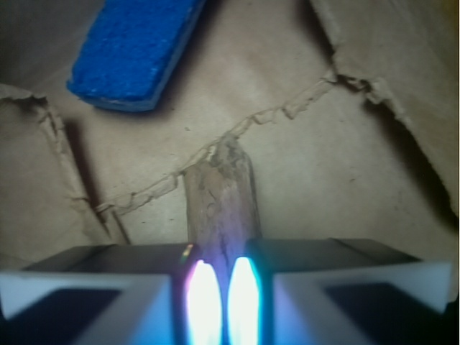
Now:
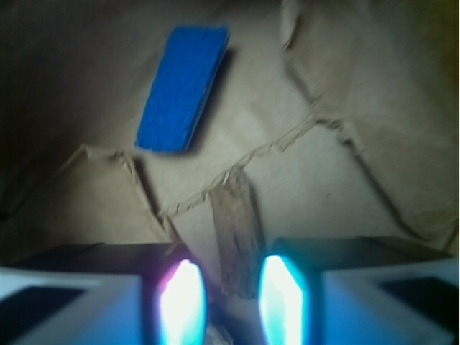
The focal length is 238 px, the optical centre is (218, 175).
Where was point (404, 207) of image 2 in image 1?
[451, 193]
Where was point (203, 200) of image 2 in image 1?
[173, 187]
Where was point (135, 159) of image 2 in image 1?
[67, 121]
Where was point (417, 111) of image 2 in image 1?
[440, 85]
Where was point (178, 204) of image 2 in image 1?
[133, 192]
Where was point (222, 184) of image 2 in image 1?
[205, 160]
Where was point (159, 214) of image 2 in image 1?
[101, 208]
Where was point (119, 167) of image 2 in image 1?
[37, 124]
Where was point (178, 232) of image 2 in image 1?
[131, 236]
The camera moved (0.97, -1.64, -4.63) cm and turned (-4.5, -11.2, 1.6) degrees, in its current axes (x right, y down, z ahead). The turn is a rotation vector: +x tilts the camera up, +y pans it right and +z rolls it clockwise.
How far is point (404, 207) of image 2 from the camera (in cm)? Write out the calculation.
Match in image 1: (451, 193)
Lens distortion: too large to triangulate
Depth ~ 10.5 cm
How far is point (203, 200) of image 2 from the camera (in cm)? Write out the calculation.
Match in image 1: (173, 187)
Lens distortion: small
Corrected for the turn = (173, 187) rotated by (4.5, 11.2, -1.6) degrees = (220, 169)
Disparity in y = 169 - 200 = -31 px
Pixels from centre = 169 - 175 = -6 px
Depth = (focal length * move down - pixels from centre * move ahead) / disparity = (238 * (-1.64) - (-6) * (-4.63)) / (-31) = (-390.32 - 27.78) / (-31) = -418.1 / (-31) = 13.5 cm
